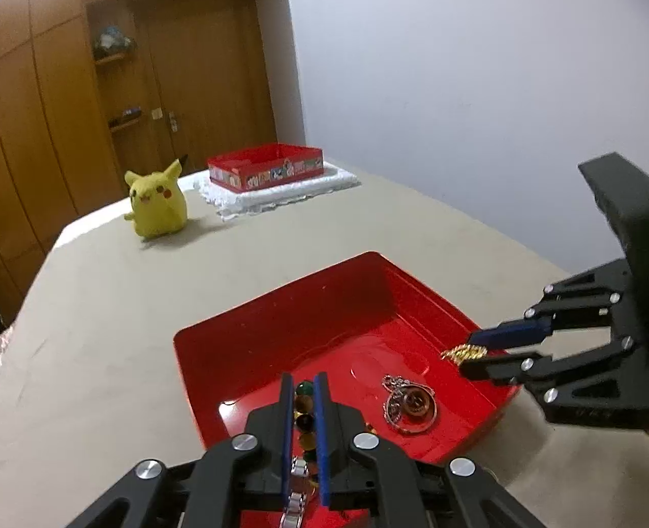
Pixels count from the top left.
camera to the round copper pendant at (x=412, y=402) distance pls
10.3 inches

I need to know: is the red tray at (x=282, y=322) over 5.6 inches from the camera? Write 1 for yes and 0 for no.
1

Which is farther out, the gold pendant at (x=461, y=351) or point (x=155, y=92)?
point (x=155, y=92)

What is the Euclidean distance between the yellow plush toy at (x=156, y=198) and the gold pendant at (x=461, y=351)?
23.5 inches

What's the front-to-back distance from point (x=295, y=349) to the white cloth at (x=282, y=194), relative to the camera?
13.8 inches

